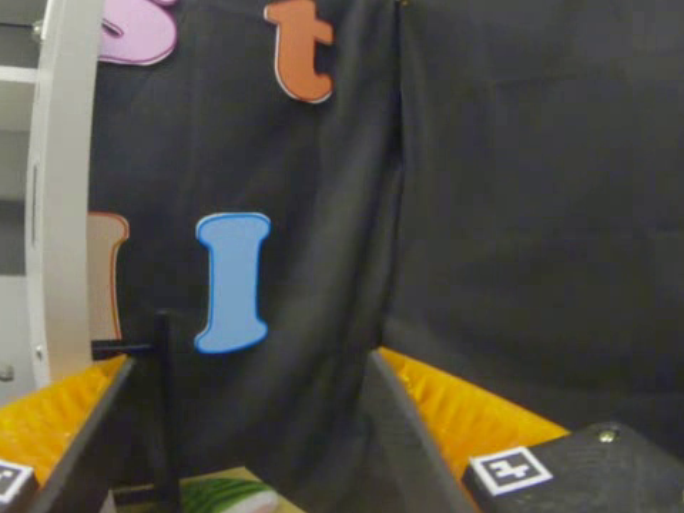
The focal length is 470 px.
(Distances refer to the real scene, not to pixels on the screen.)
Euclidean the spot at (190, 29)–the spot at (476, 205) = 74.5cm
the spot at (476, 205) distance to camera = 99.0cm
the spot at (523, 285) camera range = 92.3cm
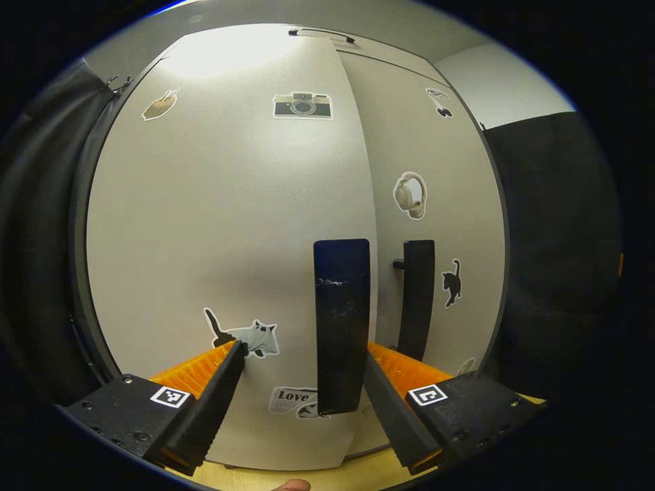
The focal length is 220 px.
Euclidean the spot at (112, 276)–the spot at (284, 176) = 17.7cm
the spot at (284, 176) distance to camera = 14.5cm
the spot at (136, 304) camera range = 11.9cm
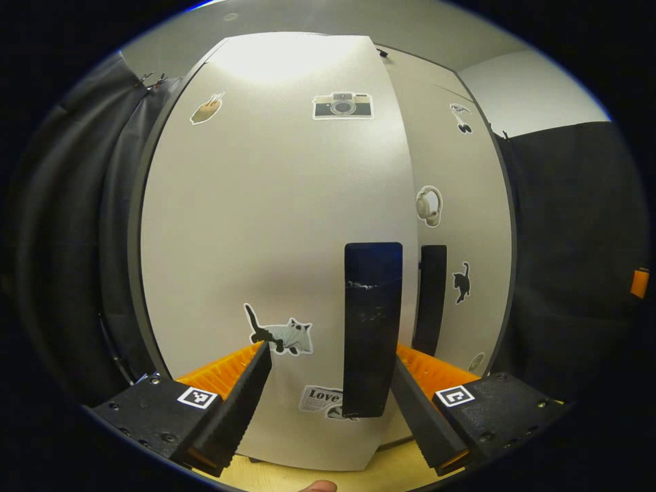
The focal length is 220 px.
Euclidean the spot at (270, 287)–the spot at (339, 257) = 5.0cm
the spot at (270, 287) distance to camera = 13.7cm
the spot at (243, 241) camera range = 13.9cm
